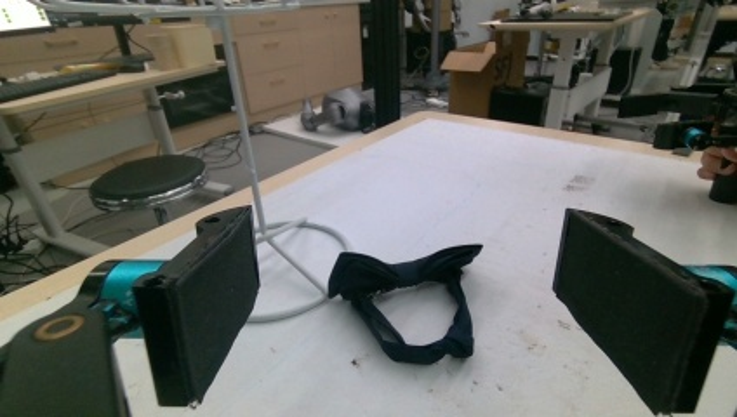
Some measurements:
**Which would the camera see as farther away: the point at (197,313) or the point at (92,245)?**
When the point at (197,313) and the point at (92,245) are compared by camera distance, the farther is the point at (92,245).

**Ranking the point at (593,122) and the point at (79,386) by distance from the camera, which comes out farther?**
In this photo, of the point at (593,122) and the point at (79,386), the more distant one is the point at (593,122).

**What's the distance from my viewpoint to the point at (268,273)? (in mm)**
The range from the camera to the point at (268,273) is 326 mm.

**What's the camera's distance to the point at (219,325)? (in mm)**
The range from the camera to the point at (219,325) is 77 mm.

